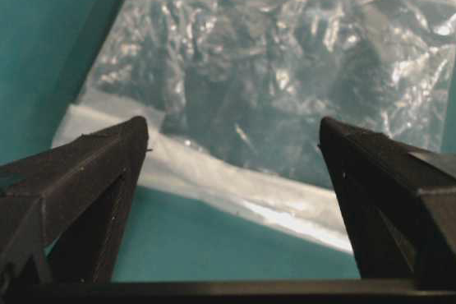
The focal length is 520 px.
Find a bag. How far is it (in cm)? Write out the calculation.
Pixel: (279, 48)
Edge pixels: (116, 19), (442, 127)
Span in the image = sqrt((442 - 116)^2 + (127 - 19)^2) = 343 px
Real span ≈ 23.9 cm
Distance from the camera = focal length * real span / span in the image = 520 * 23.9 / 343 = 36.2 cm
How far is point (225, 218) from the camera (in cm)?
32.4
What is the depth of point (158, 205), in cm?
32.2
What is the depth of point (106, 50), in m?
0.355
